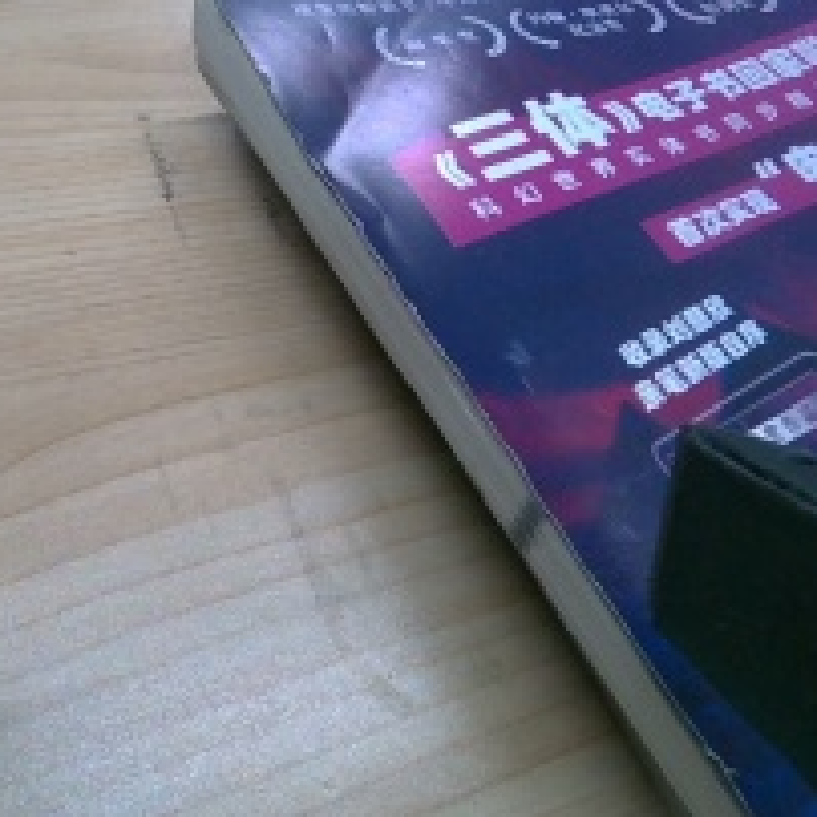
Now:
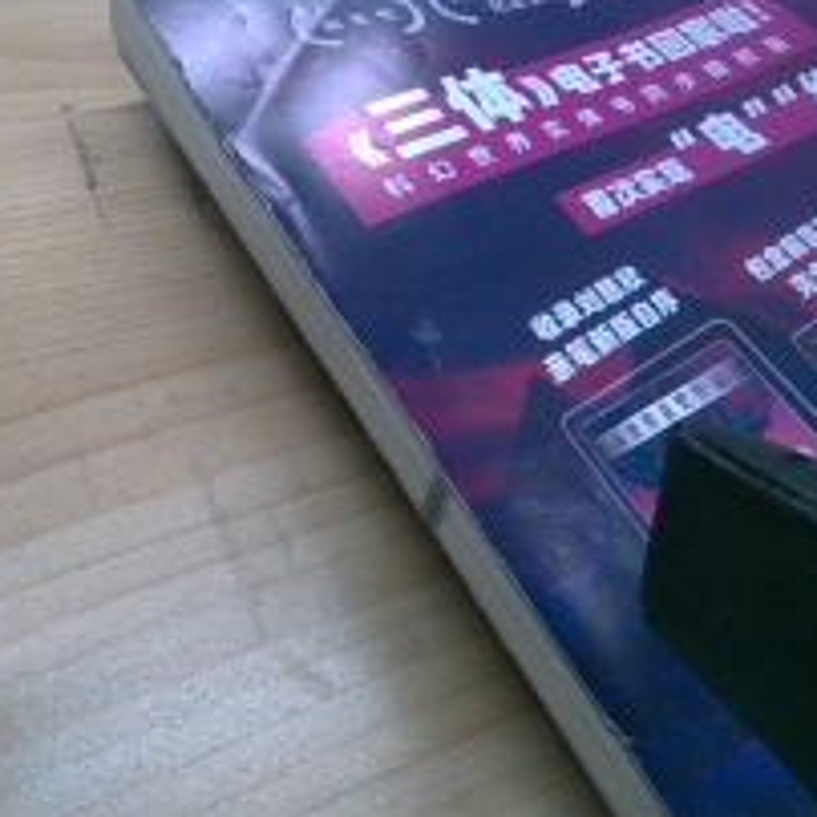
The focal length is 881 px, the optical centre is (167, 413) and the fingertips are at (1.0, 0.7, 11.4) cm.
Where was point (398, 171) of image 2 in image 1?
[484, 194]
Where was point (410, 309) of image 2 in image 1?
[500, 331]
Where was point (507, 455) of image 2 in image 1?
[600, 480]
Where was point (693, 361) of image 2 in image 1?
[782, 394]
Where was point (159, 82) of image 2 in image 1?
[244, 97]
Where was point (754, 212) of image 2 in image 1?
out of view
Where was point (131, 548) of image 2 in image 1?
[210, 558]
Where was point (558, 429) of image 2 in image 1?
[649, 456]
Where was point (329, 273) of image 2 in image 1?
[419, 292]
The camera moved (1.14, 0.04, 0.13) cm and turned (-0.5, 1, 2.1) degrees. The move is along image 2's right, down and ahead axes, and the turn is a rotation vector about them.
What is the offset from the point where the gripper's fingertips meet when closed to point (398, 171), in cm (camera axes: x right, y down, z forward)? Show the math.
Match in image 1: (484, 194)
Lens distortion: small
With the camera's turn undone = (484, 194) rotated by (0.5, -1, -2.1) degrees = (459, 176)
Shift in x = 459 − 398 = 61 px
Pixels from centre = 459 − 167 = 292 px
Depth = (focal length × move right − pixels from centre × move ahead) / shift = (881 × 1.14 − 292 × 0.13) / 61 = (1004.34 − 37.96) / 61 = 966.38 / 61 = 15.8 cm
Right of the camera = (x − centre x) × depth / focal length = (398 − 167) × 15.8 / 881 = 4.1 cm
Down from the camera = (y − centre y) × depth / focal length = (171 − 413) × 15.8 / 881 = -4.3 cm
From the fingertips = (right, down, depth) − fingertips = (4.1, -4.3, 15.8) − (1.0, 0.7, 11.4) = (3.1, -5.0, 4.4) cm
Between the fingers? no
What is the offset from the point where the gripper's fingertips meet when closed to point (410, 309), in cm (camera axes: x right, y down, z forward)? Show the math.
Match in image 1: (500, 331)
Lens distortion: small
With the camera's turn undone = (500, 331) rotated by (0.5, -1, -2.1) degrees = (479, 312)
Shift in x = 479 − 410 = 69 px
Pixels from centre = 479 − 167 = 312 px
Depth = (focal length × move right − pixels from centre × move ahead) / shift = (881 × 1.14 − 312 × 0.13) / 69 = (1004.34 − 40.56) / 69 = 963.78 / 69 = 14.0 cm
Right of the camera = (x − centre x) × depth / focal length = (410 − 167) × 14.0 / 881 = 3.9 cm
Down from the camera = (y − centre y) × depth / focal length = (309 − 413) × 14.0 / 881 = -1.7 cm
From the fingertips = (right, down, depth) − fingertips = (3.9, -1.7, 14.0) − (1.0, 0.7, 11.4) = (2.9, -2.4, 2.6) cm
Between the fingers? no
